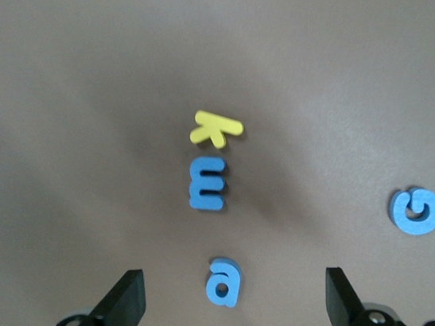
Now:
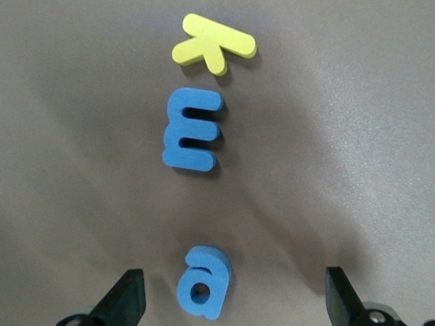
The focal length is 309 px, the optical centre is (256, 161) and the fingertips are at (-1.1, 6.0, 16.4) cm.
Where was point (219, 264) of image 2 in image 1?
[233, 269]
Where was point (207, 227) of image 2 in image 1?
[223, 245]
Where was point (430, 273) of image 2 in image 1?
[374, 262]
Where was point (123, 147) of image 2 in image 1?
[162, 198]
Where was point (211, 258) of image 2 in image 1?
[227, 265]
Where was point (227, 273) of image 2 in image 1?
[239, 275]
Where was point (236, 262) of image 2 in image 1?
[244, 267]
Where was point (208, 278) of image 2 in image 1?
[226, 280]
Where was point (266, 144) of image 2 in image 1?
[256, 187]
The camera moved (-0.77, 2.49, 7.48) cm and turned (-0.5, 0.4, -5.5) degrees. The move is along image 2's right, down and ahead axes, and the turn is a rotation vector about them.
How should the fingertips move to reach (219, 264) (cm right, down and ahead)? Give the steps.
Same point in image 1: (233, 269)
Lens distortion: small
With the camera's turn undone = (233, 269) rotated by (0.5, -0.4, 5.5) degrees = (221, 263)
Shift in x = 221 - 219 = 2 px, too small to triangulate
Depth ≈ 14.4 cm
Right of the camera = (x - centre x) × depth / focal length = (219 - 256) × 14.4 / 309 = -1.7 cm
Down from the camera = (y - centre y) × depth / focal length = (264 - 161) × 14.4 / 309 = 4.8 cm
Offset = (right, down, depth) - fingertips = (-1.7, 4.8, 14.4) - (-1.1, 6.0, 16.4) = (-0.6, -1.2, -2.0) cm
Between the fingers? maybe
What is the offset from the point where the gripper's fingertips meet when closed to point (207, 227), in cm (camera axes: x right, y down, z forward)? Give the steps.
Same point in image 1: (223, 245)
Lens distortion: small
With the camera's turn undone = (223, 245) rotated by (0.5, -0.4, 5.5) degrees = (213, 239)
Shift in y = 239 - 227 = 12 px
Pixels from centre = 239 - 161 = 78 px
Depth = (focal length × move down - pixels from centre × move ahead) / shift = (309 × 2.49 - 78 × 7.48) / 12 = (769.41 - 583.44) / 12 = 185.97 / 12 = 15.5 cm
Right of the camera = (x - centre x) × depth / focal length = (207 - 256) × 15.5 / 309 = -2.5 cm
Down from the camera = (y - centre y) × depth / focal length = (227 - 161) × 15.5 / 309 = 3.3 cm
Offset = (right, down, depth) - fingertips = (-2.5, 3.3, 15.5) - (-1.1, 6.0, 16.4) = (-1.4, -2.7, -0.9) cm
Between the fingers? no
